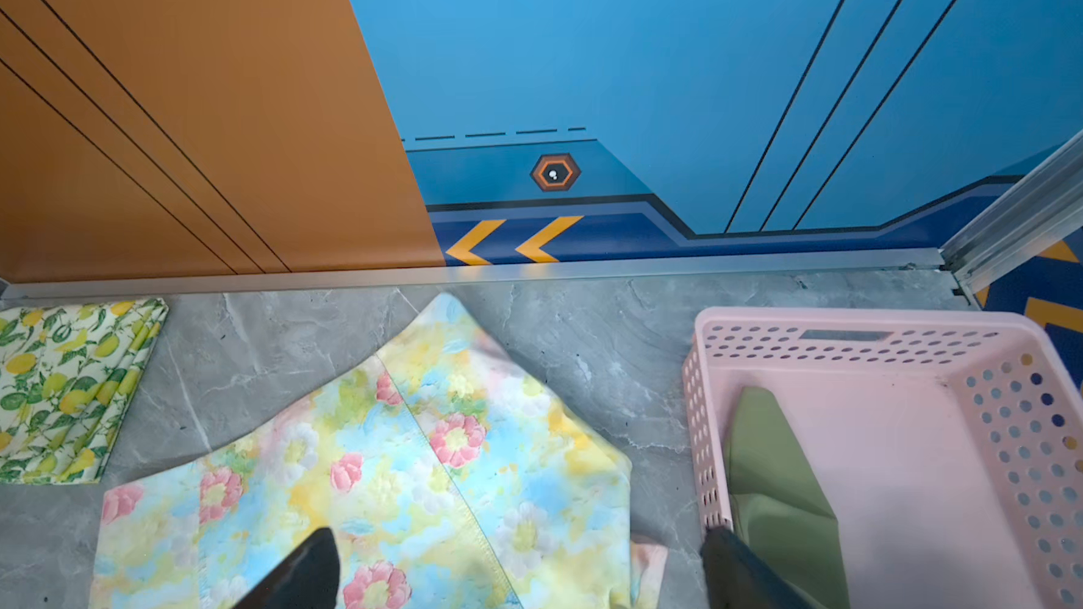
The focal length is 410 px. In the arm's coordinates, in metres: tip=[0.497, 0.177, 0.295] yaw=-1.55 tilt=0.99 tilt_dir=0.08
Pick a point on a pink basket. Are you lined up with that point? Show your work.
Pink basket: pixel (867, 338)
Spot straight below the gripper: (548, 560)
Gap right in the picture: about 0.276 m
Gap up in the picture: about 0.149 m
Picture right, in the arm's axes = (cos(yaw), sin(yaw)) = (cos(-1.55), sin(-1.55)) = (0.021, -1.000)
Picture up, in the arm's axes = (-sin(yaw), cos(yaw)) = (1.000, 0.021)
Move = gap right * picture right + gap up * picture up = 0.276 * (0.021, -1.000) + 0.149 * (1.000, 0.021) = (0.155, -0.273) m
Target = tip + move = (0.497, 0.177) + (0.155, -0.273) = (0.652, -0.096) m
Length of the move = sqrt(0.155^2 + (-0.273)^2) = 0.314 m
Lined up (within 0.02 m)? 0.314 >= 0.02, so no
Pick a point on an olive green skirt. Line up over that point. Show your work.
Olive green skirt: pixel (772, 484)
Spot straight below the gripper: (548, 560)
Gap right in the picture: about 0.185 m
Gap up in the picture: about 0.048 m
Picture right, in the arm's axes = (cos(yaw), sin(yaw)) = (cos(-1.55), sin(-1.55)) = (0.021, -1.000)
Picture up, in the arm's axes = (-sin(yaw), cos(yaw)) = (1.000, 0.021)
Move = gap right * picture right + gap up * picture up = 0.185 * (0.021, -1.000) + 0.048 * (1.000, 0.021) = (0.052, -0.184) m
Target = tip + move = (0.497, 0.177) + (0.052, -0.184) = (0.549, -0.007) m
Length of the move = sqrt(0.052^2 + (-0.184)^2) = 0.191 m
Lined up before moving (within 0.02 m)? 0.191 >= 0.02, so no
